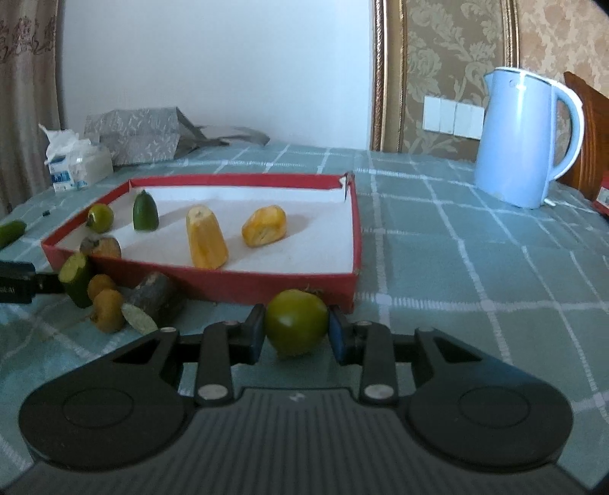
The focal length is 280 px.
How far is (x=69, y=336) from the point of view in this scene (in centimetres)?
15.9

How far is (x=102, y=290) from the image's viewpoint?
0.597 ft

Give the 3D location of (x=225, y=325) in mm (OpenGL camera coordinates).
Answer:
(-25, -28, -93)

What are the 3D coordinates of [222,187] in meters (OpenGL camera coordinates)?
(-0.096, 0.072, -0.358)

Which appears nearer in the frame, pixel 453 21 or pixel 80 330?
pixel 80 330

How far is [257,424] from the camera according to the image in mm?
47

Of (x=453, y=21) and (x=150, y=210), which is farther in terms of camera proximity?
(x=453, y=21)

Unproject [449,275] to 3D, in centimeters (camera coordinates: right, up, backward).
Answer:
(13.6, -2.9, -22.7)

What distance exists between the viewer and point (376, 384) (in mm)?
60

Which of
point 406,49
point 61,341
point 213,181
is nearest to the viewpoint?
point 61,341

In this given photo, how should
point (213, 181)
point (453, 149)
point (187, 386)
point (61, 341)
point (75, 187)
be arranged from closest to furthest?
point (187, 386) → point (61, 341) → point (213, 181) → point (75, 187) → point (453, 149)

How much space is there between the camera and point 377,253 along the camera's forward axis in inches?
10.19

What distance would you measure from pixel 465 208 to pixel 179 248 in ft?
1.21

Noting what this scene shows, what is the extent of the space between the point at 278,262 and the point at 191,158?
418mm

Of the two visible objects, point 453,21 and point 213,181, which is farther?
point 453,21

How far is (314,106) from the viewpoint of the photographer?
0.74 m

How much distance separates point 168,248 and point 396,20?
0.69 m

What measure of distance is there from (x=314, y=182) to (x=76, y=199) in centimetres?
43.8

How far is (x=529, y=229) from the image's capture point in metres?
0.30

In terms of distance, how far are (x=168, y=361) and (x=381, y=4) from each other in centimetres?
76.4

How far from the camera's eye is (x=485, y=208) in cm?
35.3

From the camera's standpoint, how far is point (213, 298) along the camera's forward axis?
0.655 ft

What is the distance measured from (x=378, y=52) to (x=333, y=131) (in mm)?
274
